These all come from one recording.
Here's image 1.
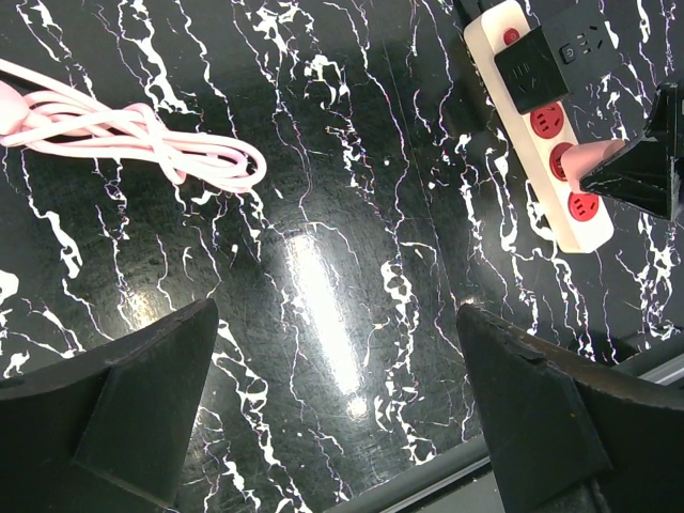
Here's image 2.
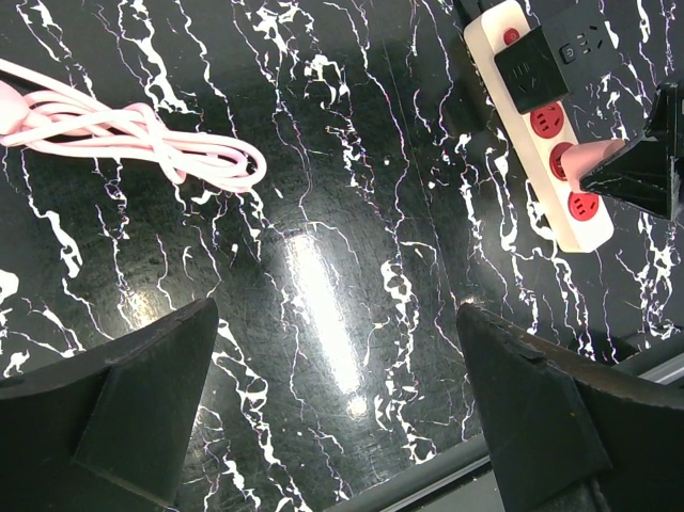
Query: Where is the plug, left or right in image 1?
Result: Right
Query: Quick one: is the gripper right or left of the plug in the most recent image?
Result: Left
